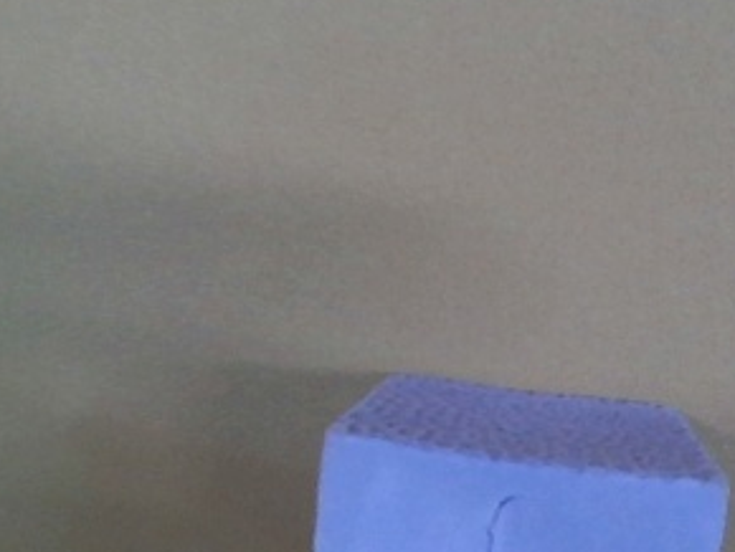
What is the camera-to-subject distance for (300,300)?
200 millimetres

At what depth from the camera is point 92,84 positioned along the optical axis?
20.1 centimetres

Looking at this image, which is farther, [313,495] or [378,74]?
[313,495]

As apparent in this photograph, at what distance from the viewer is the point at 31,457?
0.221 metres

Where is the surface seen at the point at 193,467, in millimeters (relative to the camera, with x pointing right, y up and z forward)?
(-36, -41, 213)

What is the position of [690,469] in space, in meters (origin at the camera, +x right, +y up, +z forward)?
(0.045, -0.027, 0.132)

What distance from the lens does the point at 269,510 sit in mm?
212

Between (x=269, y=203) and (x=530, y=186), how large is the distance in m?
0.051

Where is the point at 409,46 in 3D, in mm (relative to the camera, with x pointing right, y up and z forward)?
(8, 42, 186)

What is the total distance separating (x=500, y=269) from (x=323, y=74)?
4.9 centimetres

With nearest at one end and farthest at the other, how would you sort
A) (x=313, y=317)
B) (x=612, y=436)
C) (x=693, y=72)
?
(x=612, y=436) < (x=693, y=72) < (x=313, y=317)

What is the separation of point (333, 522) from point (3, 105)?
0.384ft

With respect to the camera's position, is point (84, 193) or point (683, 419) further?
point (84, 193)

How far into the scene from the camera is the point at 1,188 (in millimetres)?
209

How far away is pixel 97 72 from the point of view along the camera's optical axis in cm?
20.0

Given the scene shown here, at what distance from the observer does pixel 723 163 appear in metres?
0.178

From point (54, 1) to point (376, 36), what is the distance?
0.061 meters

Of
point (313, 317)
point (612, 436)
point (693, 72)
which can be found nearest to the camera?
point (612, 436)

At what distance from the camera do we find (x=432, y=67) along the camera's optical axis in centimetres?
18.6

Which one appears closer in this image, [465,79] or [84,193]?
[465,79]

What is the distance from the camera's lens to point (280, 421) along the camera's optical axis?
20.7 cm
